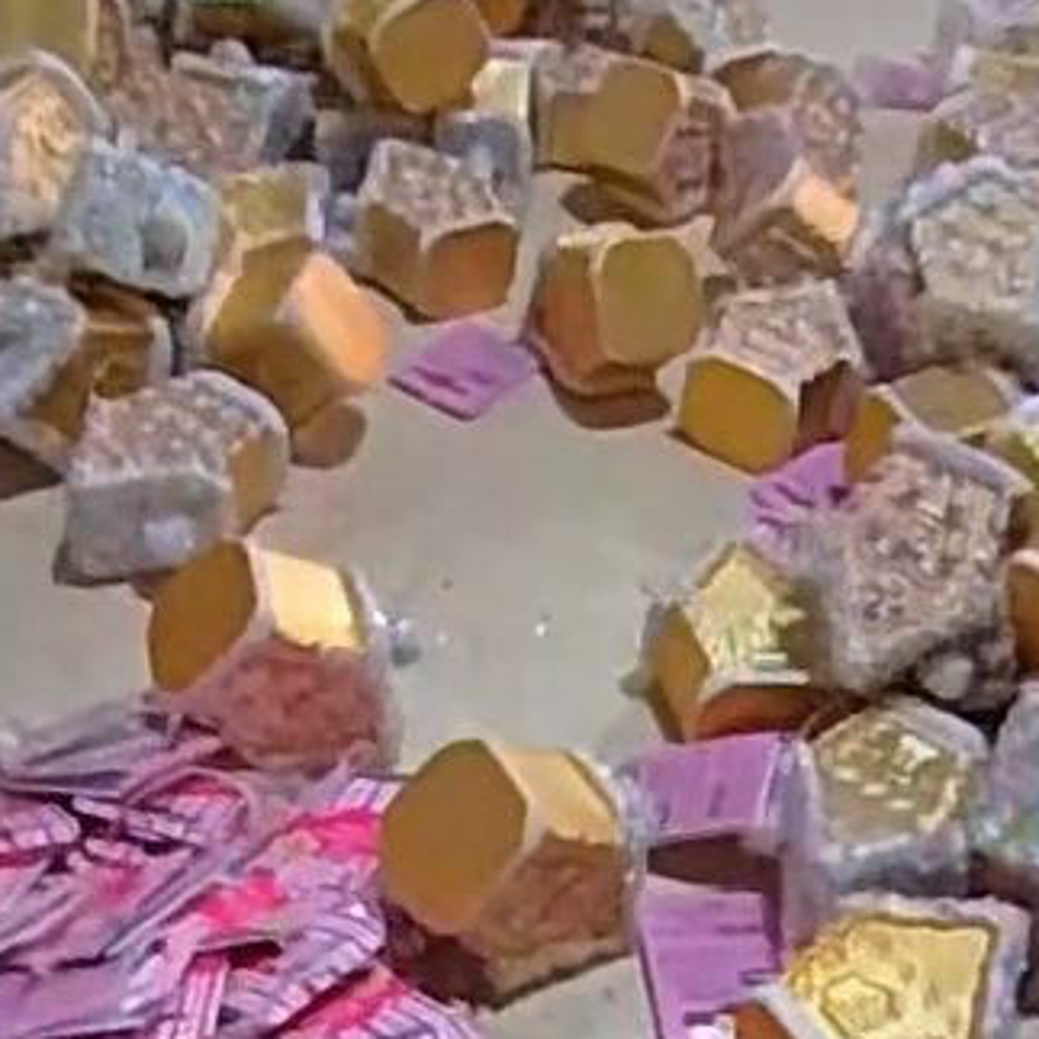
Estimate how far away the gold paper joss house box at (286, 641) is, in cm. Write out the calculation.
Opposite edges: (145, 661), (391, 661)
Physical span ~ 8.0 cm
Span in pixels = 391 - 145 = 246 px
Focal length ~ 1800 px
Depth = focal length * physical span / span in pixels = 1800 * 8.0 / 246 = 58.5 cm
